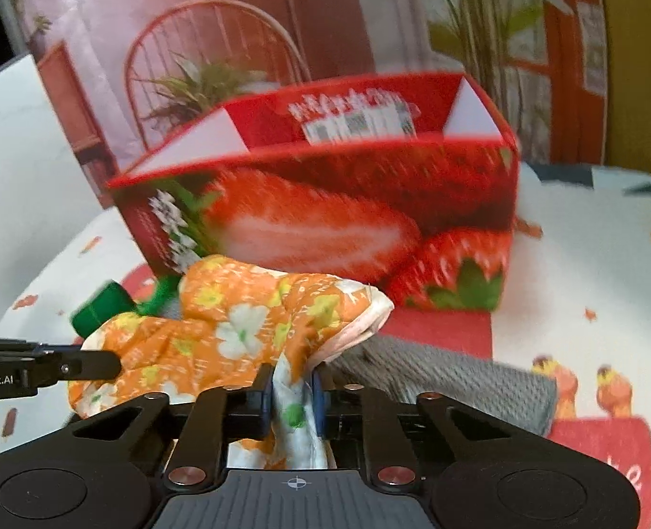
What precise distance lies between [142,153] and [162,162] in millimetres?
522

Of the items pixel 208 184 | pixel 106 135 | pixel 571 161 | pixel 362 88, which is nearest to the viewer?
pixel 208 184

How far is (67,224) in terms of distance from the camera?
988 mm

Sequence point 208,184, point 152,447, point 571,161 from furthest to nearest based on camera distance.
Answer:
point 571,161 → point 208,184 → point 152,447

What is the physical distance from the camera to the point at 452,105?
1.154 feet

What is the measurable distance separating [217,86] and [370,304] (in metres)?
0.61

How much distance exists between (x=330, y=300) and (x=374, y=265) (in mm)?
103

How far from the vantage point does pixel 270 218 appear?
0.24m

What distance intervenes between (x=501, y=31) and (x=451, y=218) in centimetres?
42.5

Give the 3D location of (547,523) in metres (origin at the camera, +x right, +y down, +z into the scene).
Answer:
(0.037, 0.040, 0.036)

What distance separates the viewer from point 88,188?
99.7 cm

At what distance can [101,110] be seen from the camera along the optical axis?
66.9 cm

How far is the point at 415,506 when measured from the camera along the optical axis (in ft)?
0.15

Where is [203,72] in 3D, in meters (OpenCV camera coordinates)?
(-0.220, -0.366, 0.573)

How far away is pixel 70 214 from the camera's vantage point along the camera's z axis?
3.226 feet

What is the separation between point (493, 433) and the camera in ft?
0.22

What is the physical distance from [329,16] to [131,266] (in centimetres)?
47.3

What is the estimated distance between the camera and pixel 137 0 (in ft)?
1.57

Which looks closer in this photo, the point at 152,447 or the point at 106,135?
the point at 152,447

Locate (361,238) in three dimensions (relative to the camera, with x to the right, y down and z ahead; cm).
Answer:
(2.3, -1.7, 22.8)

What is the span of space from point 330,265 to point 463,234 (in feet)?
0.31

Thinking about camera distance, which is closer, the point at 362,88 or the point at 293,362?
the point at 293,362

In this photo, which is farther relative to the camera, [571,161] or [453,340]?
[571,161]
